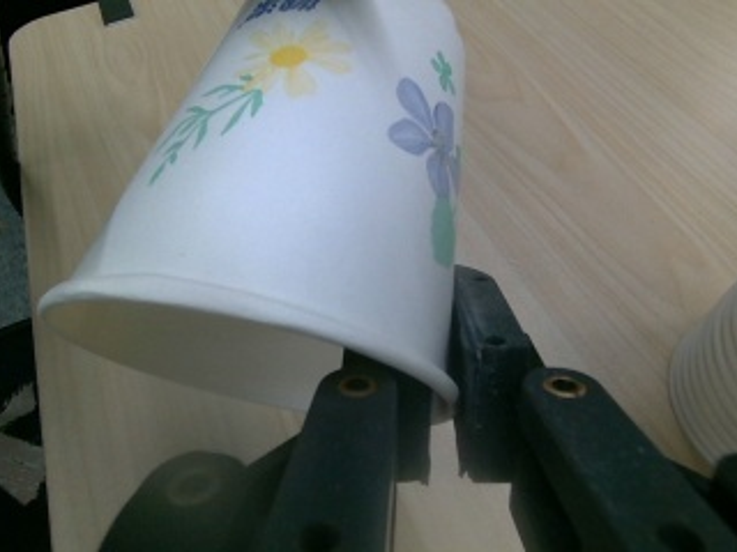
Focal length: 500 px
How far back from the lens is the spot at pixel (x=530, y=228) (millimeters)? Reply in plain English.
The spot at pixel (x=530, y=228) has a depth from the camera of 218 mm.
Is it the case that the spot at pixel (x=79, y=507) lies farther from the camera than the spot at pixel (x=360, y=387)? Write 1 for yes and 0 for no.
1
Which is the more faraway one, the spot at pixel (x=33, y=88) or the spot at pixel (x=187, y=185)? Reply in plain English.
As for the spot at pixel (x=33, y=88) and the spot at pixel (x=187, y=185), the farther away is the spot at pixel (x=33, y=88).
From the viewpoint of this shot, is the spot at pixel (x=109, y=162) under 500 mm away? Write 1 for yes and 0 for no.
1
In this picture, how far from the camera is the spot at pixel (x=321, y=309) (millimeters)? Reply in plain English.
The depth of the spot at pixel (x=321, y=309) is 68 mm.
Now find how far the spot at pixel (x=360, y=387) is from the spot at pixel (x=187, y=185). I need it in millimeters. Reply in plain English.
Measured point to point, the spot at pixel (x=187, y=185) and the spot at pixel (x=360, y=387) are 38 mm apart.
